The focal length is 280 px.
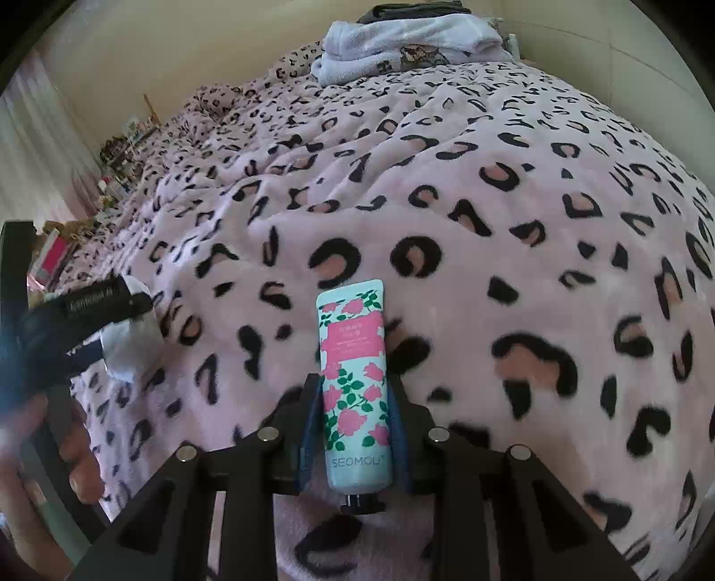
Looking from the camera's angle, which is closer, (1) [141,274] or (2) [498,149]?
(2) [498,149]

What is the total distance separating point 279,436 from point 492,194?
0.18m

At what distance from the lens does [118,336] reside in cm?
14.7

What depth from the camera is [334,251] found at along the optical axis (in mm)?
173

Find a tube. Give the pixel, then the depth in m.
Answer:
(355,389), 0.103 m

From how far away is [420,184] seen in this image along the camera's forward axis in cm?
18.1

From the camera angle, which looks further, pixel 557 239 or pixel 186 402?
pixel 186 402

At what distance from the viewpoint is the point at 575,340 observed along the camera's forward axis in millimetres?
91

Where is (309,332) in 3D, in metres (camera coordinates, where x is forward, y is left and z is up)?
(0.144, 0.023, -0.013)

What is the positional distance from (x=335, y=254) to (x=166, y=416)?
16.7cm

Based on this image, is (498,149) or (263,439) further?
(498,149)

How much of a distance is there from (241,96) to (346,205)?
2.738 feet

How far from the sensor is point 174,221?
285 millimetres

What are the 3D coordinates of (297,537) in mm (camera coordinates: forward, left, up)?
(90, 24, -103)

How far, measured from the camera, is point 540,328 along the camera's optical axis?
0.330 ft

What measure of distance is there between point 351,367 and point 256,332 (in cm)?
6.9

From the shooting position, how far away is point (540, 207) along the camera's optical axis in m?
0.14

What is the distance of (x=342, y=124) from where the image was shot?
28.1 cm
